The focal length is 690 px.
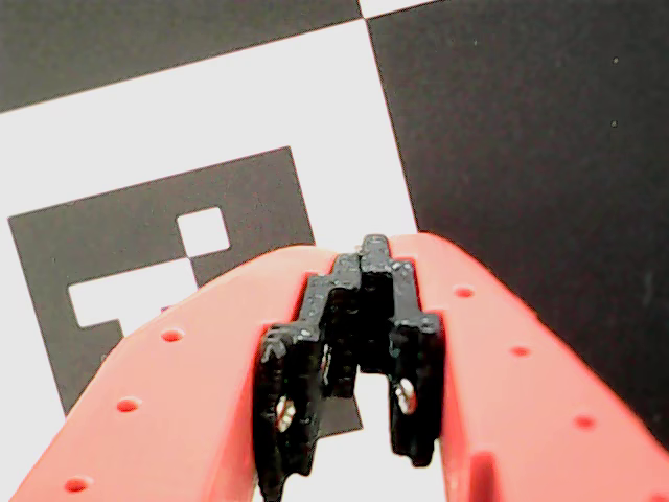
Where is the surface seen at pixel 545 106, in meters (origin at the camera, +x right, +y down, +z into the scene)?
(0.023, -0.018, 0.084)

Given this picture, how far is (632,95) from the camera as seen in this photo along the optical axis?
0.083 m

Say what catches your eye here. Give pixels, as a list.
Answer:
- printed marker square (157, 261)

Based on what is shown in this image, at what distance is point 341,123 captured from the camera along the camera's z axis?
0.084 meters

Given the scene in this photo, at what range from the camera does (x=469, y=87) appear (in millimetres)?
84

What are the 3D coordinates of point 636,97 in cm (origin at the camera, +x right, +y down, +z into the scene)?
(3.5, -1.9, 8.3)

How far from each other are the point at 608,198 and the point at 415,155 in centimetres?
2.5

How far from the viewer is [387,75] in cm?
8.4

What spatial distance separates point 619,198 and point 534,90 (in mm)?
17

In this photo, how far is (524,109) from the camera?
84 millimetres

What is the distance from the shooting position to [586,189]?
85 mm

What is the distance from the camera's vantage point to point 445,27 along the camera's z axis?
8.4cm

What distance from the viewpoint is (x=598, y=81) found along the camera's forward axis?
0.084m
